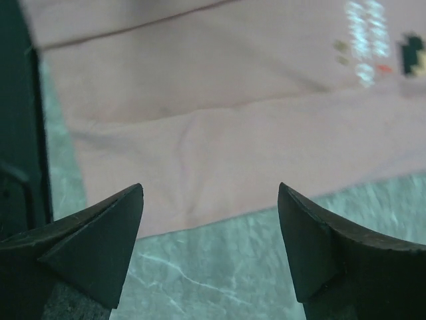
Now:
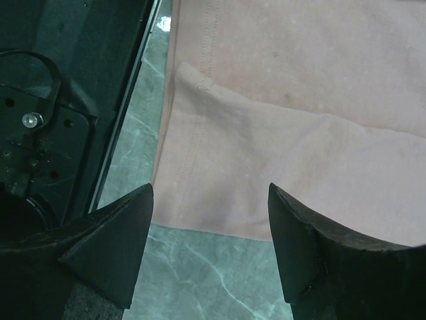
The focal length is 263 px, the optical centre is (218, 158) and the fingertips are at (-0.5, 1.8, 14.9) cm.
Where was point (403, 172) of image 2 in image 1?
[281, 130]
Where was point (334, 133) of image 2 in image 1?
[208, 122]
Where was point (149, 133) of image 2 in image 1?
[73, 177]
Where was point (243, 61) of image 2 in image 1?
[119, 98]
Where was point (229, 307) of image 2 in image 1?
[197, 292]
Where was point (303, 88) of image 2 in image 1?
[173, 98]
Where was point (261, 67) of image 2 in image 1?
[134, 96]
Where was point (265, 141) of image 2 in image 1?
[154, 149]
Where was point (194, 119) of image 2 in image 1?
[98, 154]
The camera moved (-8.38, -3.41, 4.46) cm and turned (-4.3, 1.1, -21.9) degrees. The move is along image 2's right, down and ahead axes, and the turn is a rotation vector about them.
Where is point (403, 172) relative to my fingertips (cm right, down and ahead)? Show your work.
In image 1: (281, 130)
Lens distortion: small
With the camera's turn undone = (281, 130) rotated by (4.3, -1.1, 21.9) degrees = (286, 135)
Parallax in x = 286 - 403 = -117 px
Pixels from centre = 286 - 218 = 68 px
Depth = (focal length × move right - pixels from centre × move ahead) / parallax = (263 × (-8.38) - 68 × 4.46) / (-117) = (-2203.94 - 303.28) / (-117) = -2507.22 / (-117) = 21.4 cm
Right of the camera ≈ 15.3 cm
Down from the camera ≈ 1.1 cm
From the fingertips = (right, down, depth) - fingertips = (15.3, 1.1, 21.4) - (-0.5, 1.8, 14.9) = (15.8, -0.7, 6.5) cm
Would the fingertips close on that exact spot? no
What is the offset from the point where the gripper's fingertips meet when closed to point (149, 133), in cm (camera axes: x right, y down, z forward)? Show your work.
In image 1: (73, 177)
Lens distortion: small
With the camera's turn undone = (73, 177) rotated by (4.3, -1.1, 21.9) degrees = (73, 101)
Parallax in x = 73 - 149 = -76 px
Pixels from centre = 73 - 218 = -145 px
Depth = (focal length × move right - pixels from centre × move ahead) / parallax = (263 × (-8.38) - (-145) × 4.46) / (-76) = (-2203.94 - (-646.7)) / (-76) = -1557.24 / (-76) = 20.5 cm
Right of the camera = (x - centre x) × depth / focal length = (149 - 218) × 20.5 / 263 = -5.4 cm
Down from the camera = (y - centre y) × depth / focal length = (133 - 158) × 20.5 / 263 = -1.9 cm
From the fingertips = (right, down, depth) - fingertips = (-5.4, -1.9, 20.5) - (-0.5, 1.8, 14.9) = (-4.9, -3.7, 5.6) cm
Would the fingertips close on that exact spot? no
